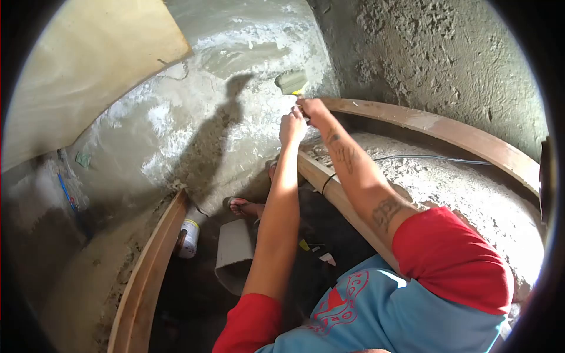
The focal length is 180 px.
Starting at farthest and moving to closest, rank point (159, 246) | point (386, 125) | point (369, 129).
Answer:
1. point (369, 129)
2. point (386, 125)
3. point (159, 246)

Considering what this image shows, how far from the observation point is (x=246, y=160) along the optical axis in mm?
1027

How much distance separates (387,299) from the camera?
15.7cm

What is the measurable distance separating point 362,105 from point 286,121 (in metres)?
0.395

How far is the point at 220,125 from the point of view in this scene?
93.0 cm

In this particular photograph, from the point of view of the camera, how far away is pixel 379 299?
0.545ft

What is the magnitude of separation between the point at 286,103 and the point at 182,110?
59.0cm

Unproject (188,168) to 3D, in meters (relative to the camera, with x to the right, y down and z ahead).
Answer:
(-0.508, -0.079, 0.962)

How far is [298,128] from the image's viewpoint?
435 mm

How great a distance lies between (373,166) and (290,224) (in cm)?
19.8

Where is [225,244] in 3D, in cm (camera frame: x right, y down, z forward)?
(-28.0, 33.7, 92.6)

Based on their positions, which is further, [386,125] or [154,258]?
[386,125]

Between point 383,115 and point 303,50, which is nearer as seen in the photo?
point 383,115

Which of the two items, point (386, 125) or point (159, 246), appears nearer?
point (159, 246)

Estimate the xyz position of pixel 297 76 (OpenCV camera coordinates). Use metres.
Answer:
(0.069, -0.346, 0.518)

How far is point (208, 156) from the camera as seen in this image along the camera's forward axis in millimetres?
973

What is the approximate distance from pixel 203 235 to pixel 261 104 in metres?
0.911

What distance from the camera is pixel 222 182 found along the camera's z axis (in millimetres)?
1023

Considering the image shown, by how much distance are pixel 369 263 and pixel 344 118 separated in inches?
30.18

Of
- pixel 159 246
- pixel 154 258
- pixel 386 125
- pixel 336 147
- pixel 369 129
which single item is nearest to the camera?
pixel 336 147

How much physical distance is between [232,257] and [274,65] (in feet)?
3.418

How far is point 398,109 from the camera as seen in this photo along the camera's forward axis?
1.557 feet

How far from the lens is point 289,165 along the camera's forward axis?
15.99 inches
